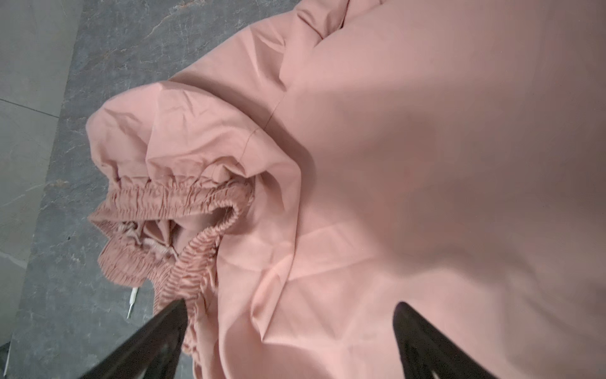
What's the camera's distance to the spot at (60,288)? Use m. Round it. roughly 0.33 m
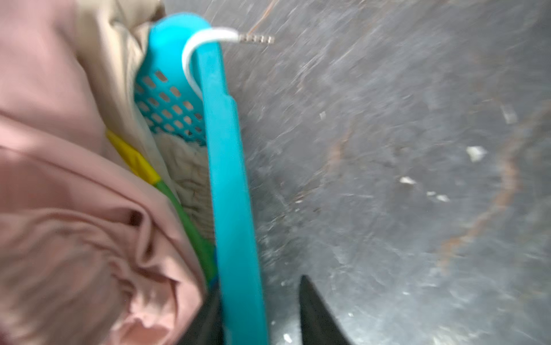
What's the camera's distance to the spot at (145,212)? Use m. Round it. roughly 0.11 m
